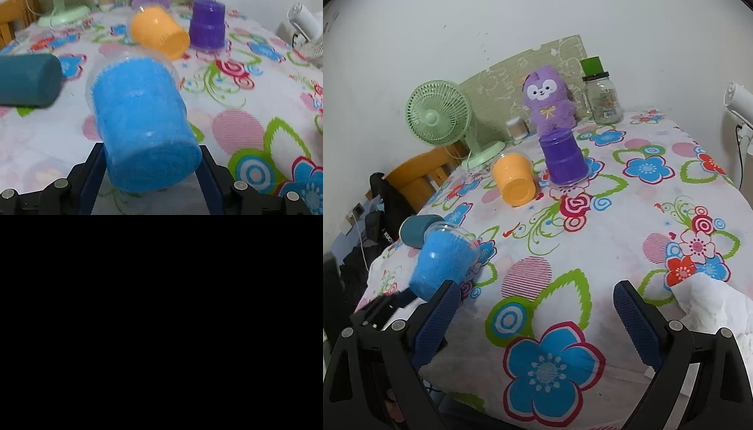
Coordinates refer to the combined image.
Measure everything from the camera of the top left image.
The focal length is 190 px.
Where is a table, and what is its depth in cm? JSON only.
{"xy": [240, 129], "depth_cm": 16.9}
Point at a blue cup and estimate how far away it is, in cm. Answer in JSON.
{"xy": [144, 126], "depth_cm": 9.0}
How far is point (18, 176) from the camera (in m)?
0.127
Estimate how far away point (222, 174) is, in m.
0.083
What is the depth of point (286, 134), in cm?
15.9
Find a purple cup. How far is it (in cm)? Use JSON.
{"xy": [207, 23], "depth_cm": 27.0}
